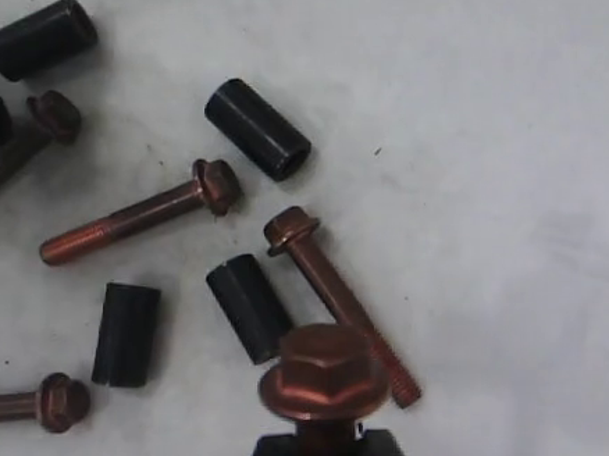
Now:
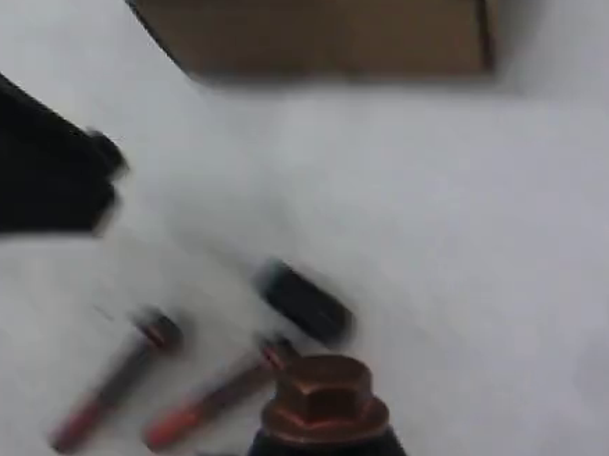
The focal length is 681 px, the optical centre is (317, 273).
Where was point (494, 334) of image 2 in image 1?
[594, 328]
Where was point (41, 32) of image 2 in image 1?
out of view
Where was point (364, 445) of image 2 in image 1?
on the gripper
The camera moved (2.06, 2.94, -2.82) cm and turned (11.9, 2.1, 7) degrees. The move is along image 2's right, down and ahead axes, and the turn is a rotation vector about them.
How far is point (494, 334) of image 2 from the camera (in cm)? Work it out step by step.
Match in image 1: (594, 328)
Lens distortion: small
Without the rotation = (594, 328) rotated by (-11.9, -2.1, -7) degrees = (588, 439)
Shift in y = 439 - 334 = 105 px
Pixels from centre = 439 - 273 = 166 px
Depth = (focal length * move down - pixels from centre * move ahead) / shift = (681 * 2.94 - 166 * (-2.82)) / 105 = (2002.14 - (-468.12)) / 105 = 2470.26 / 105 = 23.5 cm
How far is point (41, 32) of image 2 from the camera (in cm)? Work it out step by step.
Match in image 1: out of view, so can't triangulate
Depth by eye: about 28.1 cm
